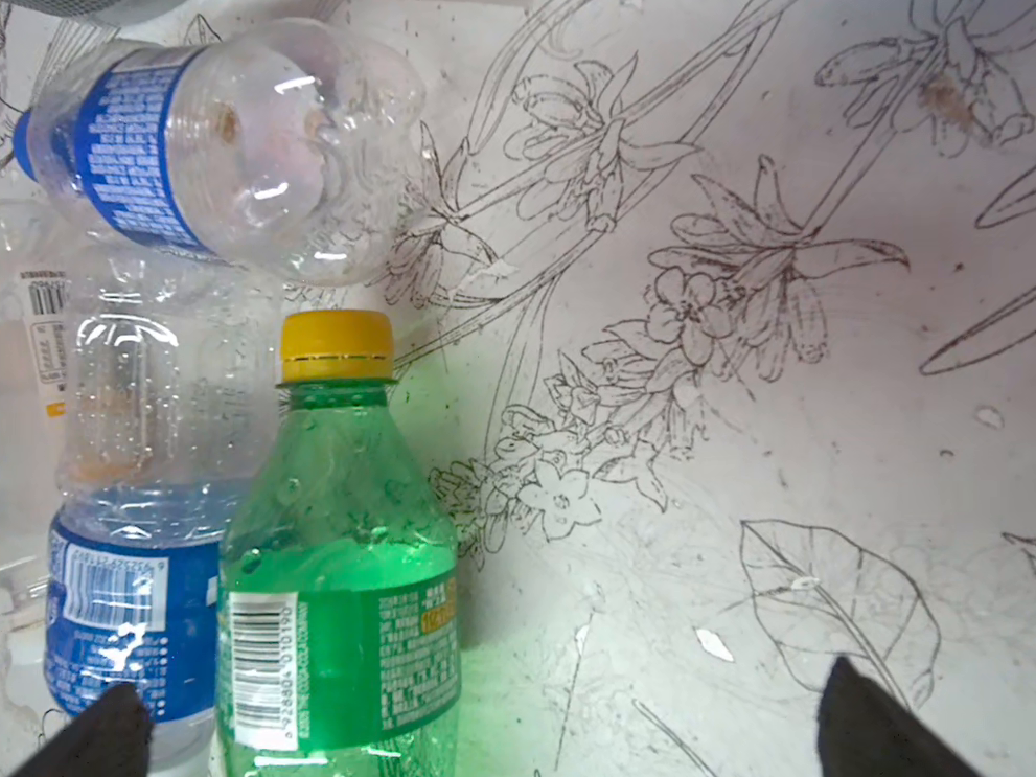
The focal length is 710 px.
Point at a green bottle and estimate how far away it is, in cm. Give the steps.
Pixel: (339, 631)
Edge pixels: (221, 637), (458, 637)
Size in the image = 458 - 221 = 237 px
Actual size ~ 5.7 cm
Distance from the camera = focal length * actual size / size in the image = 710 * 5.7 / 237 = 17.1 cm
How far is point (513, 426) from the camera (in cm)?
19.6
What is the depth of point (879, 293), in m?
0.151
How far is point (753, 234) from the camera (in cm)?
16.3
